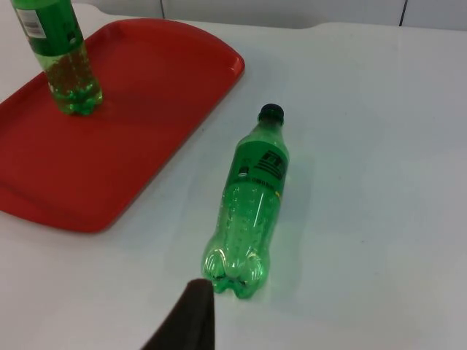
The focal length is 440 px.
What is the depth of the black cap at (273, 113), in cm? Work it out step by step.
Real size ≈ 2.7 cm
Edge pixels: (261, 111), (283, 115)
Size in the image = √((283 - 261)² + (115 - 111)²) = 22 px
Distance = focal length × real size / size in the image = 440 × 2.7 / 22 = 54.0 cm
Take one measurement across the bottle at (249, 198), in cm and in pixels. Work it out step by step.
Real size ≈ 5.9 cm
Edge pixels: (223, 193), (280, 206)
Size in the image = √((280 - 223)² + (206 - 193)²) = 58 px
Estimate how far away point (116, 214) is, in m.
0.483
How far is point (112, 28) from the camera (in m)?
0.708
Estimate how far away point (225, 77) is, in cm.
63.8
